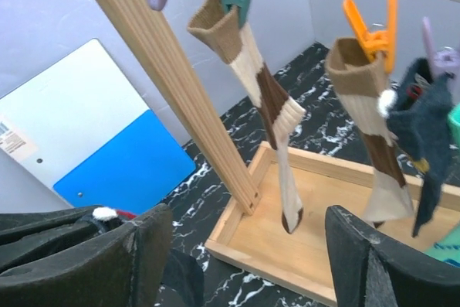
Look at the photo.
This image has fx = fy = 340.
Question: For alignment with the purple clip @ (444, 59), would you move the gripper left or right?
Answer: The purple clip @ (444, 59)? right.

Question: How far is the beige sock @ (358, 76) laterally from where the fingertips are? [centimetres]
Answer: It's 7.2 centimetres to the right.

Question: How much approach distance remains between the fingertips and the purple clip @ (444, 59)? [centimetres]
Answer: Around 11.2 centimetres to go.

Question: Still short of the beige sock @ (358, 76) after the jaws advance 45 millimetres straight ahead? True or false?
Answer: true

